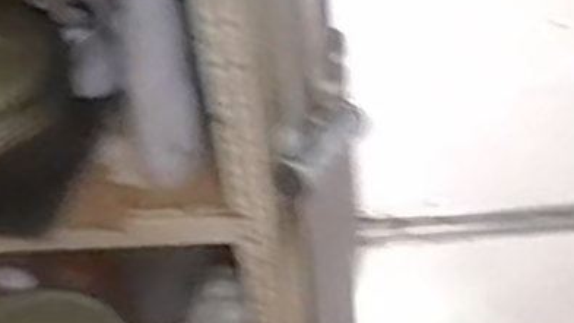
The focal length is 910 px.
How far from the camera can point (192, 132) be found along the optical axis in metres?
1.18

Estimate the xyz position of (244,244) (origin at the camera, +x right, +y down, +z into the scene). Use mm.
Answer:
(-54, 109, 1216)

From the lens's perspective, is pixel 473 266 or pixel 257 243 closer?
pixel 257 243

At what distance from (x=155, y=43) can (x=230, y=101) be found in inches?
5.88

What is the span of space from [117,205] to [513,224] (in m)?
0.86

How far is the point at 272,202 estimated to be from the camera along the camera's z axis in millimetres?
1165

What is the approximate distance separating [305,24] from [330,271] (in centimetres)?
40.1

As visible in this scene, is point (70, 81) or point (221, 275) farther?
point (221, 275)

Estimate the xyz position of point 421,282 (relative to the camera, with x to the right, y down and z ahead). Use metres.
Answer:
(0.259, 0.234, 1.744)

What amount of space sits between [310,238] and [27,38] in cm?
44.1

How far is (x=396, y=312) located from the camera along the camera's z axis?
1.72 metres

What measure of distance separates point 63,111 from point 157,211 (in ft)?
0.59

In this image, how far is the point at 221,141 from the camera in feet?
3.58

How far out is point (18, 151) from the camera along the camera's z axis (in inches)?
49.06

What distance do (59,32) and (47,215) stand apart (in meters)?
0.28

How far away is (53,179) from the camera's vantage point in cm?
134.1

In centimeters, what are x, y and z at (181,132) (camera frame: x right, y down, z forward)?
(-13.0, -3.7, 118.4)

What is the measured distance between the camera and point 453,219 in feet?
6.00

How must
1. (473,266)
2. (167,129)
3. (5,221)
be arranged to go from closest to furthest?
(167,129), (5,221), (473,266)

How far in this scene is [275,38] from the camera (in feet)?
3.40

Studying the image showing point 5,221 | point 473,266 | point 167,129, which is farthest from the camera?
point 473,266

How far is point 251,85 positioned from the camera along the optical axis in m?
1.03
